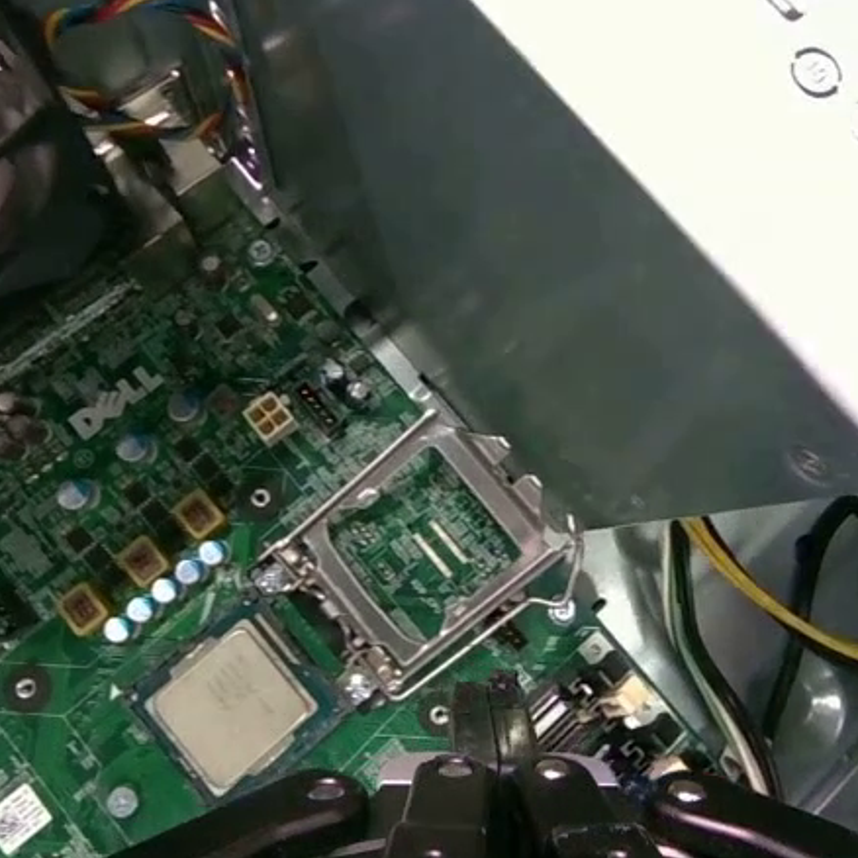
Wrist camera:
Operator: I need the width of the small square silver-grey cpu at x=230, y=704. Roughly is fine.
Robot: 0.03 metres
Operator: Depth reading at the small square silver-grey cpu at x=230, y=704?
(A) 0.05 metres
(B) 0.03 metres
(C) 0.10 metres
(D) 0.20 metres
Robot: D
